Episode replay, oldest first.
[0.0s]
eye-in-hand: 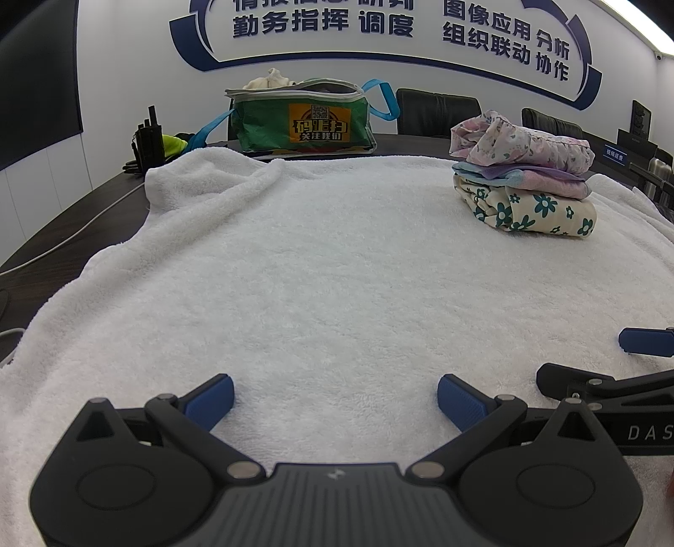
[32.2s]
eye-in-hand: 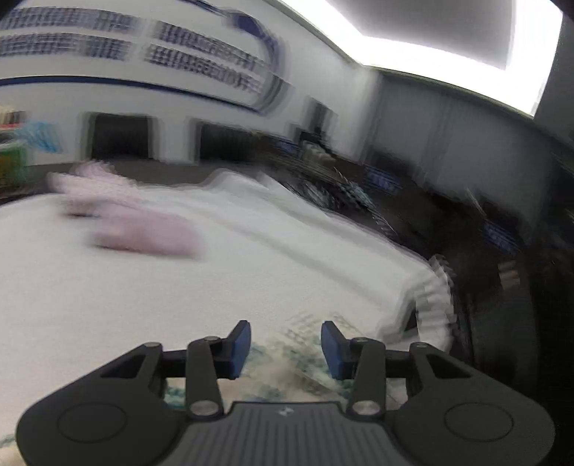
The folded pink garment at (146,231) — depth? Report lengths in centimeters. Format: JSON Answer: {"value_cm": 36.5}
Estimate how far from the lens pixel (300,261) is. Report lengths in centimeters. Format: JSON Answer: {"value_cm": 44.3}
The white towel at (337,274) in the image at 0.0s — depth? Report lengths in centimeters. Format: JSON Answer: {"value_cm": 23.0}
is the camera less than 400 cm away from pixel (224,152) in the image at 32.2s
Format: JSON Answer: {"value": true}
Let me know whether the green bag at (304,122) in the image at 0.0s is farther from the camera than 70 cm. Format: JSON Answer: {"value": false}
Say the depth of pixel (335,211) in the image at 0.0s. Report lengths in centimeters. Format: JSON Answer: {"value_cm": 32.5}
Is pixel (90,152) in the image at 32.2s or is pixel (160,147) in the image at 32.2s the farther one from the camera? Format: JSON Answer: {"value": "pixel (160,147) in the image at 32.2s"}
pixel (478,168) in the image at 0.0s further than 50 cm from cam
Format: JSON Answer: {"value": false}
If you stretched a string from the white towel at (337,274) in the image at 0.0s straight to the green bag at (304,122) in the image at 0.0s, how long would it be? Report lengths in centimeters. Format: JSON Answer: {"value_cm": 45.2}
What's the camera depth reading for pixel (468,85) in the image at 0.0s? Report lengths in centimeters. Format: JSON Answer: {"value_cm": 199.0}
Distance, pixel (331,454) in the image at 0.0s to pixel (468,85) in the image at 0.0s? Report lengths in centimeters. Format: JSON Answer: {"value_cm": 292.6}
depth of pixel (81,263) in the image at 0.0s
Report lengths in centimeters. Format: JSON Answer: {"value_cm": 26.5}
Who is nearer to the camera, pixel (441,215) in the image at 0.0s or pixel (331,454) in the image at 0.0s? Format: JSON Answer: {"value": "pixel (331,454) in the image at 0.0s"}
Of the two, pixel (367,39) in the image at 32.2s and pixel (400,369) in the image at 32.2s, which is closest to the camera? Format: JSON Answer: {"value": "pixel (400,369) in the image at 32.2s"}
